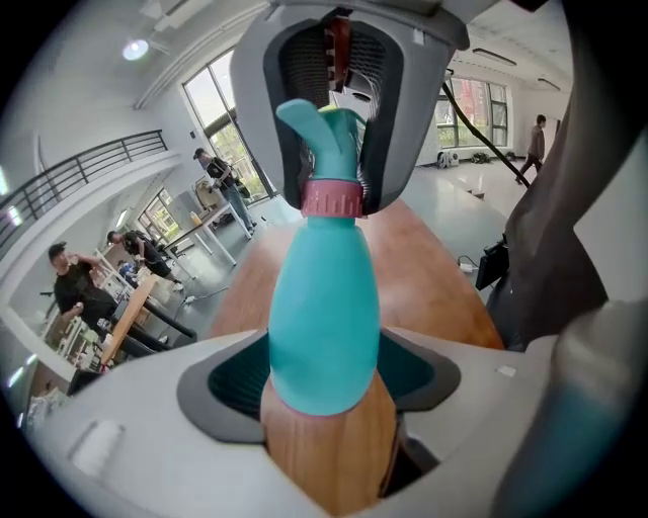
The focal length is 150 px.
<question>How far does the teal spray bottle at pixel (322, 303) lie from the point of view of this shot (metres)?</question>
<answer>0.078</answer>
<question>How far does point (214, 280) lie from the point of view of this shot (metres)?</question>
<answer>1.951</answer>
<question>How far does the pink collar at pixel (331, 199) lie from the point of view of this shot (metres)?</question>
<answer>0.078</answer>
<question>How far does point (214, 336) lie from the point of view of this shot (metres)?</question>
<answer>0.300</answer>
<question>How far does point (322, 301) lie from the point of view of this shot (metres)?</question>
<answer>0.078</answer>
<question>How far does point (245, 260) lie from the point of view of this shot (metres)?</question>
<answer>0.527</answer>
